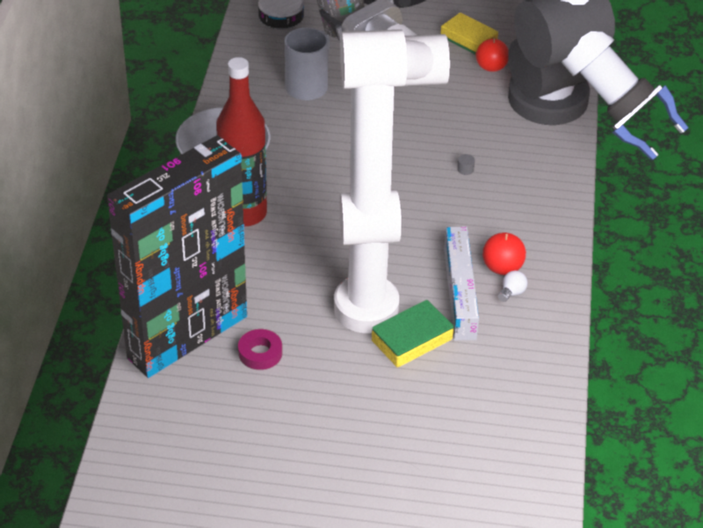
Question: I want to know how far point (209, 318) is from the camera. Give it in meters. Tell me briefly.
Answer: The depth is 2.32 meters.

Question: Is the can at (280, 13) nearer the camera than the bulb at (512, 285), or is it the reverse? Tell me briefly.
Answer: The bulb is nearer the lens.

Question: Is the sponge at (412, 333) less than 4 meters out from the lens? True or false?
Answer: true

